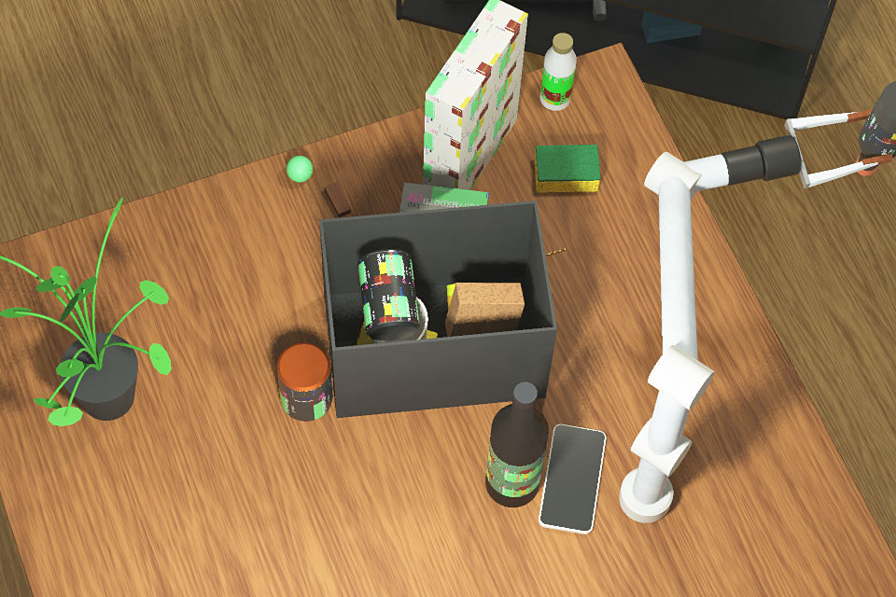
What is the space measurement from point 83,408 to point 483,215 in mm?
621

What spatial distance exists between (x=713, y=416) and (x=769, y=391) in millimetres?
93

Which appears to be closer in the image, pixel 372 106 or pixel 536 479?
pixel 536 479

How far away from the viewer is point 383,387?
270.5cm

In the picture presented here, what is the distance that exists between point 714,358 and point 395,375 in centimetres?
48.7

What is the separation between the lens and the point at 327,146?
2.986m

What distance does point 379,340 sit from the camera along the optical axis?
9.008ft

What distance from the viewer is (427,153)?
9.314 ft

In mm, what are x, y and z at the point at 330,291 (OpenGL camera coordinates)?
(-171, 10, -2856)

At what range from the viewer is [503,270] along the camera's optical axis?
2.860m

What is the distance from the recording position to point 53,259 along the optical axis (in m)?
2.884

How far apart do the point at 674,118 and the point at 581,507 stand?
1479 millimetres

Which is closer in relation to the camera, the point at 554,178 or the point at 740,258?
the point at 554,178

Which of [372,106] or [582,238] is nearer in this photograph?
[582,238]

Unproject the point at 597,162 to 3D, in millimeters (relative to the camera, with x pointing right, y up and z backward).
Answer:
(225, 204, -2940)

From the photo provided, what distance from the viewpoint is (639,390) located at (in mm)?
2812

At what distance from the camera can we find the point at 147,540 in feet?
8.818
